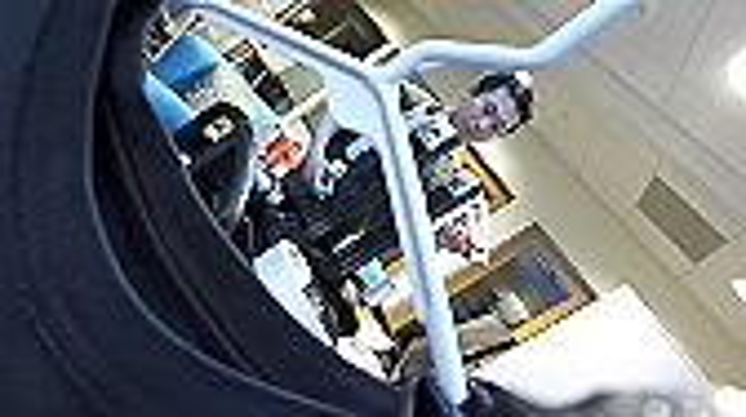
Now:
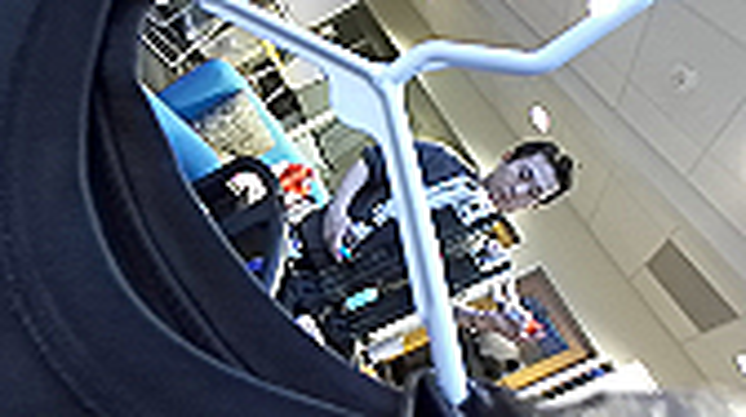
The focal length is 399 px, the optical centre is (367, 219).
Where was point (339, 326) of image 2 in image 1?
[327, 263]
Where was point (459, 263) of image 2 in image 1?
[434, 194]
